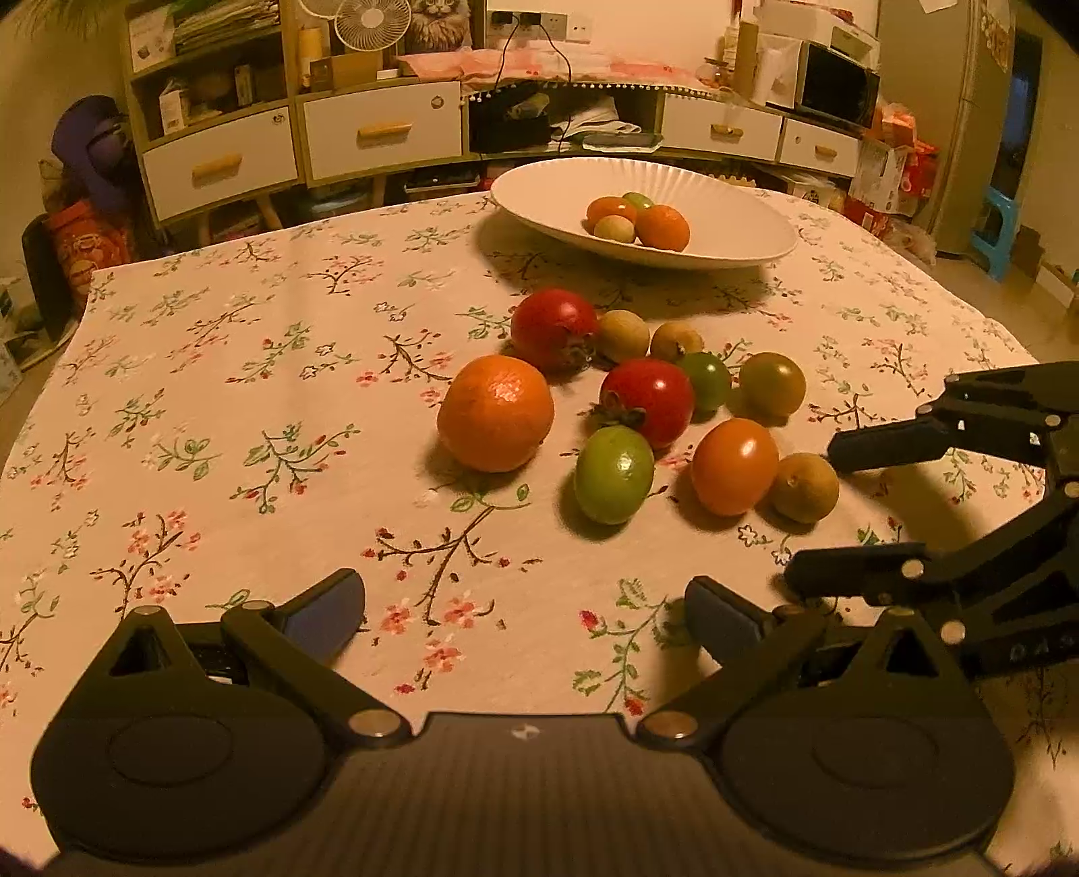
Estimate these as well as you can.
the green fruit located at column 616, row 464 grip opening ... 2.6 cm.
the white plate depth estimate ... 32.1 cm.
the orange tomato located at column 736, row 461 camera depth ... 16.2 cm.
